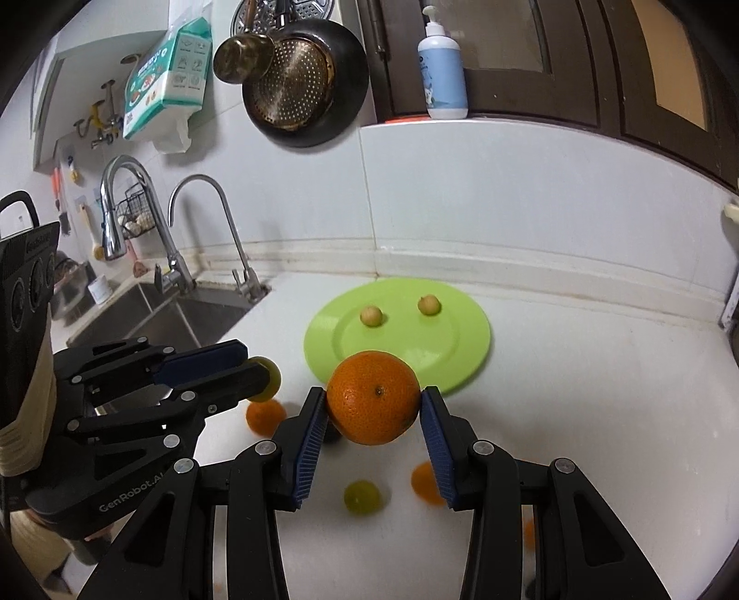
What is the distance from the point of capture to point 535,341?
0.997 ft

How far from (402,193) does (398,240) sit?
7.9cm

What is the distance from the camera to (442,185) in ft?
1.187

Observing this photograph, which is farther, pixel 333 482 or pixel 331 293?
pixel 331 293

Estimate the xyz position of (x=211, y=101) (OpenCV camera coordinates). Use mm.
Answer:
(-320, -428, 370)

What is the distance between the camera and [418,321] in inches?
14.09

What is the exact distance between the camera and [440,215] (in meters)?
0.390

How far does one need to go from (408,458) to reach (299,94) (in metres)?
0.458

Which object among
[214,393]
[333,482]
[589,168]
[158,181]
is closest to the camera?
[214,393]

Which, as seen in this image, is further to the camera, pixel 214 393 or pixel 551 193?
pixel 551 193

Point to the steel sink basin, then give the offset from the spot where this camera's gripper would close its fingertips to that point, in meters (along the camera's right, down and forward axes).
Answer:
[153, 318], offset (-0.528, -0.035, 0.403)

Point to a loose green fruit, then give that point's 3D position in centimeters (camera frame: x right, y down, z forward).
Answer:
(361, 496), at (-0.8, 12.9, 17.6)

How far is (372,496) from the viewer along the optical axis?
17.7 centimetres

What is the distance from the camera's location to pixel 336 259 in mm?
491

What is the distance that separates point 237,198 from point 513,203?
0.508m

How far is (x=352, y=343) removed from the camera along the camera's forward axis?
0.340m

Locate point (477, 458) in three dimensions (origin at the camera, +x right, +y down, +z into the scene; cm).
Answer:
(3.0, 4.0, 7.1)

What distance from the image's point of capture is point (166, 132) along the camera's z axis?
368 millimetres

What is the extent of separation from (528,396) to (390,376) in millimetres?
206
